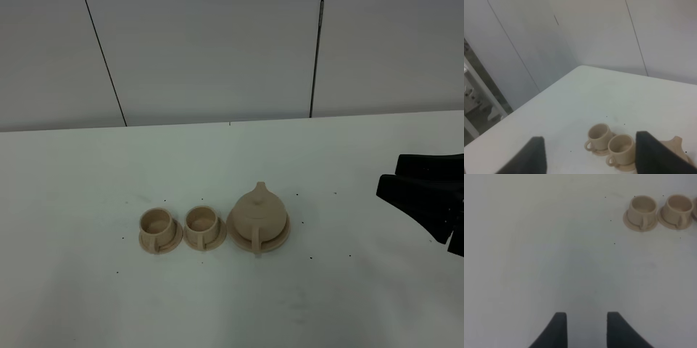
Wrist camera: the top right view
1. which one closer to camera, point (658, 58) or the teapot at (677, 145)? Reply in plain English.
Looks like the teapot at (677, 145).
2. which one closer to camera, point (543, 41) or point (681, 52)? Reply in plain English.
Looks like point (681, 52).
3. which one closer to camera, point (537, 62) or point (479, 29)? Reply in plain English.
Looks like point (537, 62).
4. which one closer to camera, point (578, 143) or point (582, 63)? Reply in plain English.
Looks like point (578, 143).
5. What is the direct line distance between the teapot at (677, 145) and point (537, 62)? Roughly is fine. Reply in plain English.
Roughly 1.13 metres.
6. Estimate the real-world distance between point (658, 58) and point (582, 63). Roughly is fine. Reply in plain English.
Around 0.46 metres, point to point.
